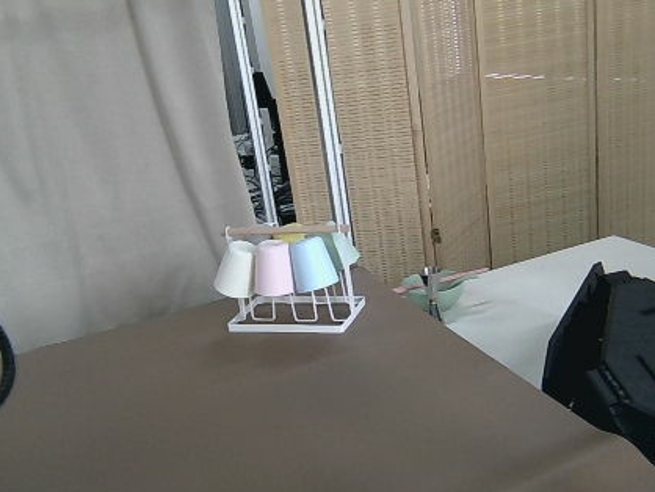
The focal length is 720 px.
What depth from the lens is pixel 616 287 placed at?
1028mm

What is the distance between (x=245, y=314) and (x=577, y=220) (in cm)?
149.2

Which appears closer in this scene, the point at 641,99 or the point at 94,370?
the point at 94,370

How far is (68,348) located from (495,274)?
932 mm

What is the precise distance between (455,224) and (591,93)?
0.65 m

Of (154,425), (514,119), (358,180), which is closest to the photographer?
(154,425)

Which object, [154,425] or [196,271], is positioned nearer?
[154,425]

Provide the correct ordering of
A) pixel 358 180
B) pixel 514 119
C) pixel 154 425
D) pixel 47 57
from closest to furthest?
pixel 154 425, pixel 47 57, pixel 358 180, pixel 514 119

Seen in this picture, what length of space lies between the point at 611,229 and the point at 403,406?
1757 mm

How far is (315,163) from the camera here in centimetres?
206.1

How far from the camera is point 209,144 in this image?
1981 millimetres

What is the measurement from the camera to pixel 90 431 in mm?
1050

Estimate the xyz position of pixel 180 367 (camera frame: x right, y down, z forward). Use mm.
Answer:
(-245, 203, 1207)

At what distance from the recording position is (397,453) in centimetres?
87.9

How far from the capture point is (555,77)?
229.8 cm

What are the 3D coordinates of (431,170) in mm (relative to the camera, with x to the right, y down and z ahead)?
(291, -211, 2031)

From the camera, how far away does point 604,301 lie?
1.03 meters

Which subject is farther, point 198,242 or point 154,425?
point 198,242

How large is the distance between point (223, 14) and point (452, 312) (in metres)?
1.06

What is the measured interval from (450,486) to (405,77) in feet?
4.38

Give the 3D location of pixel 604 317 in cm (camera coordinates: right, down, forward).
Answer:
(38.7, 10.0, 99.9)

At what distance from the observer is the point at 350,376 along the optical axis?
3.561 ft

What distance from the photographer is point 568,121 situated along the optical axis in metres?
2.34
